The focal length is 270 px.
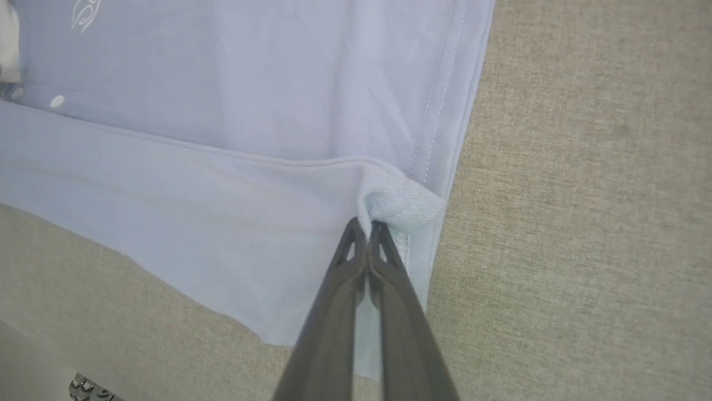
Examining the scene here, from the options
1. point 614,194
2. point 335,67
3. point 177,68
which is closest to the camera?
point 614,194

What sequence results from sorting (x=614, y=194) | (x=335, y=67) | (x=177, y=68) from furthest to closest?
1. (x=177, y=68)
2. (x=335, y=67)
3. (x=614, y=194)

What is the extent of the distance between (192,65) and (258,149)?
0.07 metres

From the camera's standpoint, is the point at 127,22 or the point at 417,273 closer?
the point at 417,273

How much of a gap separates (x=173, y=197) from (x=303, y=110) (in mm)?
93

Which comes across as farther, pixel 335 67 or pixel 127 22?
pixel 127 22

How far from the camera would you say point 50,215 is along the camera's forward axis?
0.20m

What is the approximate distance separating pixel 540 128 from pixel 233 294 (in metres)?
0.18

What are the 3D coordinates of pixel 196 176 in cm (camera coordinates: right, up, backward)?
(-9.0, 1.3, -15.5)

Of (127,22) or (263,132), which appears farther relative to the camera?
(127,22)

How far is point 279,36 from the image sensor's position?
0.513 feet

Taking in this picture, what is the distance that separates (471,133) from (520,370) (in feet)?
0.36

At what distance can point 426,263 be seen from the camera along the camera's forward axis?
4.92 inches

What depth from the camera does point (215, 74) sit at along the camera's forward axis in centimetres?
16.4

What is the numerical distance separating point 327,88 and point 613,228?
0.482 feet

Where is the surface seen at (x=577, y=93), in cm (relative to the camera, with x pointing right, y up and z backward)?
(9.9, 4.8, -12.1)

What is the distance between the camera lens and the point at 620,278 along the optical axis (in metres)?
0.11

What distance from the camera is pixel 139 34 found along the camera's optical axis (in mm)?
183

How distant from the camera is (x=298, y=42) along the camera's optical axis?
153mm

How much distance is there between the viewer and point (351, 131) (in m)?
0.14

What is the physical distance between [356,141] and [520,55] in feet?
0.28

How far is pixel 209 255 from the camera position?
159 mm

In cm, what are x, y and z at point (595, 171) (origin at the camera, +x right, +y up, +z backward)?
(10.3, 1.2, -11.6)
